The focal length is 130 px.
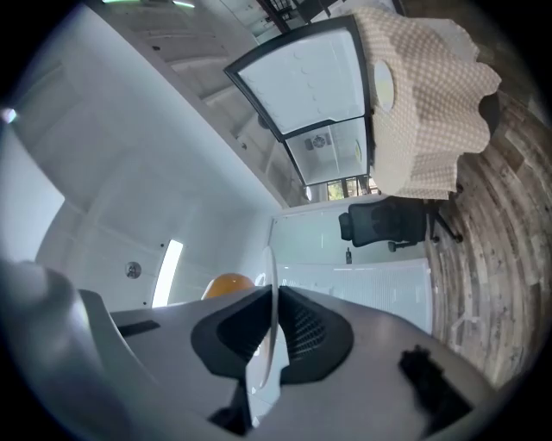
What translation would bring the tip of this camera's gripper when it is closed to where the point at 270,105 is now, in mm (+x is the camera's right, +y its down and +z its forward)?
(-21, -514, 312)

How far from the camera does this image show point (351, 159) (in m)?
0.798

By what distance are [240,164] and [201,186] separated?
109.7cm

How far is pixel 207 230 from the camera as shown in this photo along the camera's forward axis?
265.9 cm

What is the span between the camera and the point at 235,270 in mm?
2329

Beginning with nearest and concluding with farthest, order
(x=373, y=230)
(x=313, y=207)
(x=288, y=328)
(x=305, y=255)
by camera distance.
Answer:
(x=288, y=328)
(x=373, y=230)
(x=305, y=255)
(x=313, y=207)

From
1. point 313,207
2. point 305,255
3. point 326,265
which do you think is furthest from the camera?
point 313,207

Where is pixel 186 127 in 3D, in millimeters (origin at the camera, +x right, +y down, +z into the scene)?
(-1145, -1189, 1236)

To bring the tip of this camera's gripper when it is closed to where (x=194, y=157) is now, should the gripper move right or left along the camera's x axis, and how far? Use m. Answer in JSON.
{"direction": "left", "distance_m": 1.265}

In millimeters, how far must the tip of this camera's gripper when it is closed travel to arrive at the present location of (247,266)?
2331

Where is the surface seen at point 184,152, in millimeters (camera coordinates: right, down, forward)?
(-1418, -1052, 1598)

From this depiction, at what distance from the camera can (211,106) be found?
261.6 centimetres

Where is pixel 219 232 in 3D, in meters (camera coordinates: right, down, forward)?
(-1.365, 0.262, 2.916)

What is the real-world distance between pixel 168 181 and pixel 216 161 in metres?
1.188

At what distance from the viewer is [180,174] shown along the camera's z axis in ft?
6.604

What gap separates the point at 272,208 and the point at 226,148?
141.5cm

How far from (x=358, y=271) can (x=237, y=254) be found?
209.4 cm

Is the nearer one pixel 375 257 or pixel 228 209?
pixel 375 257

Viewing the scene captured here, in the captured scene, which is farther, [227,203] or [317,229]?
[227,203]

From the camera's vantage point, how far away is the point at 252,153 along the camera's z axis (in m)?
3.893

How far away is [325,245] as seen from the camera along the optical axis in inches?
69.86

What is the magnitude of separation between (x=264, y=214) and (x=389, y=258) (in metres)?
2.212

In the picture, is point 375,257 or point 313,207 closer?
point 375,257

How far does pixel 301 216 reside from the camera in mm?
2216

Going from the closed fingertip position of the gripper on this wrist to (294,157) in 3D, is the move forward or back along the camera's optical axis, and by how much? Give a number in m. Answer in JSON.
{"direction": "forward", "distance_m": 0.605}

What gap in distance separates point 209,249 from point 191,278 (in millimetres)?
737

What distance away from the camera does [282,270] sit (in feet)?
6.085
